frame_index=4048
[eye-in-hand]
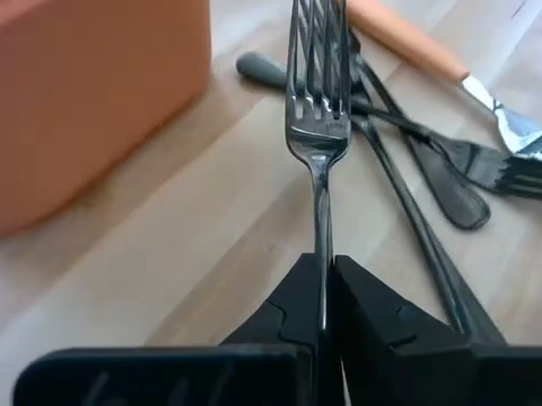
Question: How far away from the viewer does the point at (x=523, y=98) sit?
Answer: 17.9 centimetres

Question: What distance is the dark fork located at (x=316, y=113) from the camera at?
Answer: 12.1 centimetres

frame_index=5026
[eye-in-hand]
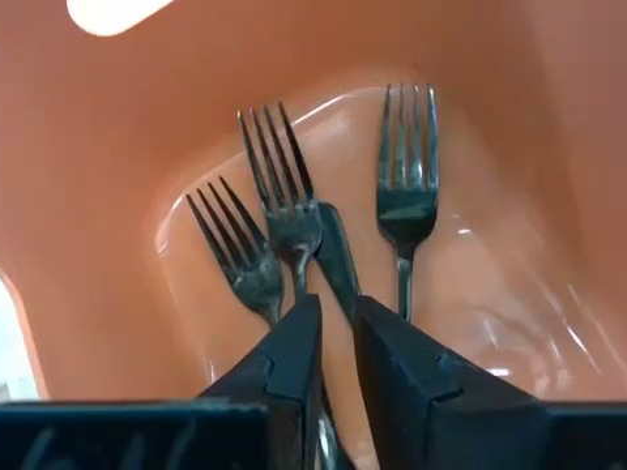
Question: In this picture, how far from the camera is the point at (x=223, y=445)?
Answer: 3.5 centimetres

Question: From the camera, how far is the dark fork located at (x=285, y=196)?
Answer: 18.4 centimetres

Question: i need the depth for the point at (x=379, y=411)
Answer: 8.4 centimetres

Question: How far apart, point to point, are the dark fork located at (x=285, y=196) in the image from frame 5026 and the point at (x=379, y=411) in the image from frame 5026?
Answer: 11.5 centimetres

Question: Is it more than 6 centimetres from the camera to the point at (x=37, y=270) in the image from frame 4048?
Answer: Yes

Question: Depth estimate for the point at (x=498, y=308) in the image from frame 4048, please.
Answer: 12.6 centimetres

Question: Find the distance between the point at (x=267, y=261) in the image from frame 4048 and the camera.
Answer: 14.2 centimetres

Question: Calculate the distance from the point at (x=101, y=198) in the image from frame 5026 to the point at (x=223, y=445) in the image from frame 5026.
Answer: 15.3 centimetres

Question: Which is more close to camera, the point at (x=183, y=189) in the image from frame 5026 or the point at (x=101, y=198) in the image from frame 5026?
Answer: The point at (x=101, y=198) in the image from frame 5026

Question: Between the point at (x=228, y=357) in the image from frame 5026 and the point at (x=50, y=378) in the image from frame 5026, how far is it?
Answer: 7.3 centimetres

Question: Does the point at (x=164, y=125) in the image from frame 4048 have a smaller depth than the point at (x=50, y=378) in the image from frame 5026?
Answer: No

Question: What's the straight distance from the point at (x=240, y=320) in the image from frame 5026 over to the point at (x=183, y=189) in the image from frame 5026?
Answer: 6.5 centimetres

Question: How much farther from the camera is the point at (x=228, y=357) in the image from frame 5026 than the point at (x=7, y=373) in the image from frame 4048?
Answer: 5.1 centimetres

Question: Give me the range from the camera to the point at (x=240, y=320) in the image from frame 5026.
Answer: 18.1 centimetres

